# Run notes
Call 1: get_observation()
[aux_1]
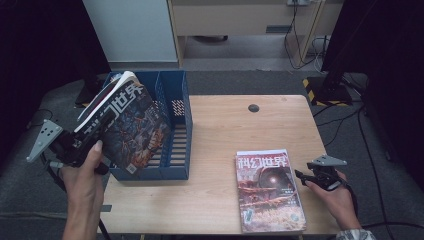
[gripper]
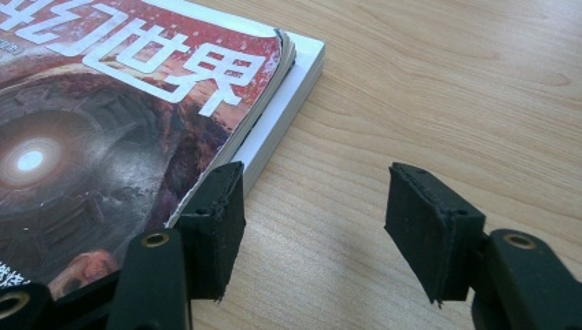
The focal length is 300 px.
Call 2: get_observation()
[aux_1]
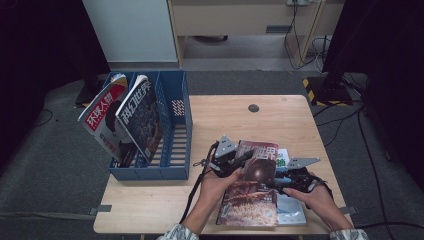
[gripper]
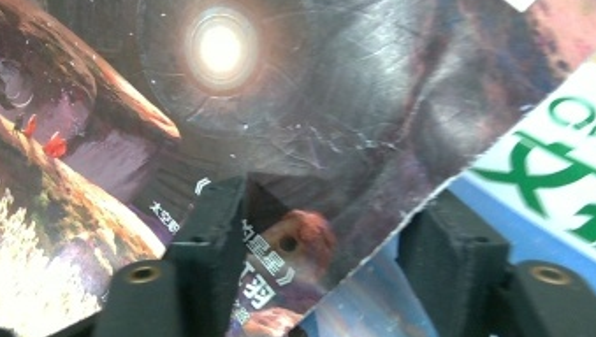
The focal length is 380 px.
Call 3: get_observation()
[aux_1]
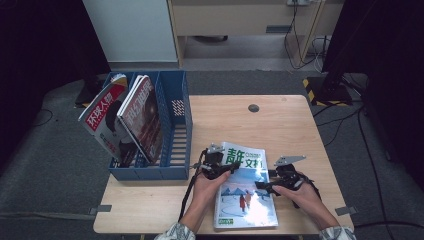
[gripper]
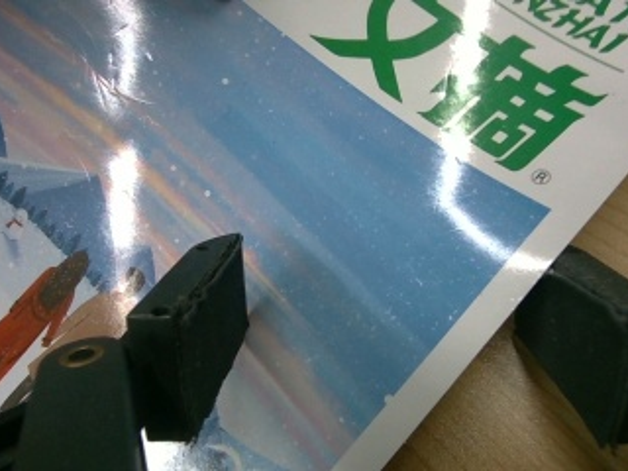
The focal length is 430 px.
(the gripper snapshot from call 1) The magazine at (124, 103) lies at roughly 13 cm from the camera.
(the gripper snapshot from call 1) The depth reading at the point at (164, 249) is 6 cm.
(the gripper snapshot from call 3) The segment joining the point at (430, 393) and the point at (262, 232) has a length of 5 cm.
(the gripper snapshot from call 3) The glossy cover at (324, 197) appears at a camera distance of 10 cm.
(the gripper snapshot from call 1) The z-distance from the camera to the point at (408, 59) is 19 cm.
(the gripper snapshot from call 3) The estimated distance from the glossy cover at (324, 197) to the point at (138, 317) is 5 cm.
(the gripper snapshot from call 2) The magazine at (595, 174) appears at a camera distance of 12 cm.
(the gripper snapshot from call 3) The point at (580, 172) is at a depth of 8 cm.
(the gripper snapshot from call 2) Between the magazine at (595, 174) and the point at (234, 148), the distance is 11 cm.
